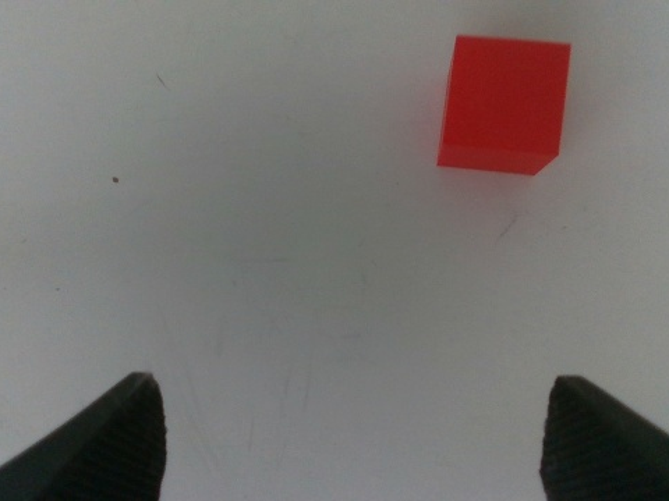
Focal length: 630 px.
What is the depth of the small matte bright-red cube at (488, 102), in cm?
25.6
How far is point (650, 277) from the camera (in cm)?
30.1
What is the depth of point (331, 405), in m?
0.319
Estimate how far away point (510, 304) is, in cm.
31.0
